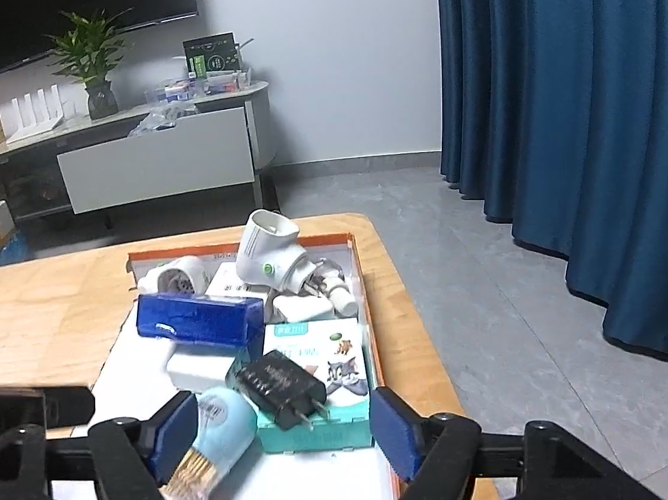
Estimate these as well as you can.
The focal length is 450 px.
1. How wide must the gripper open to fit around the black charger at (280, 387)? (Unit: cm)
4.8 centimeters
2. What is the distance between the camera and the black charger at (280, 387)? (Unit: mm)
244 millimeters
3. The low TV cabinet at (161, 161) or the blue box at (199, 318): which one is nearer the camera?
the blue box
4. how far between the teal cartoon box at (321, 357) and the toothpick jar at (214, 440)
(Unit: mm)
93 millimeters
